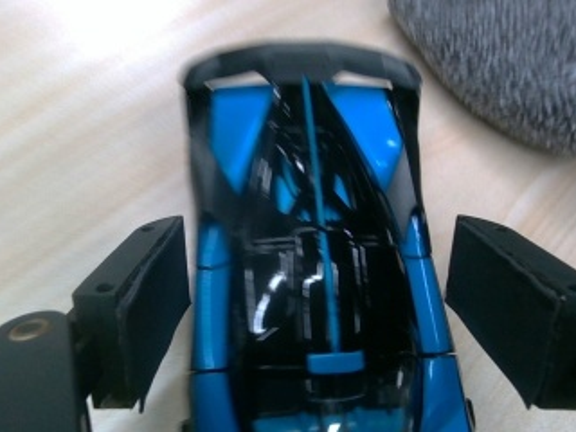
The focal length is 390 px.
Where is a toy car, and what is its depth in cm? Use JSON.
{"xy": [323, 353], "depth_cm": 7.5}
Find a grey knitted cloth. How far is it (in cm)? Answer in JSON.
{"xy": [548, 63], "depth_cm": 13.9}
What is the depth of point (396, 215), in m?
0.092
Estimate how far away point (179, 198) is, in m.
0.129
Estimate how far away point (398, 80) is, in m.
0.114
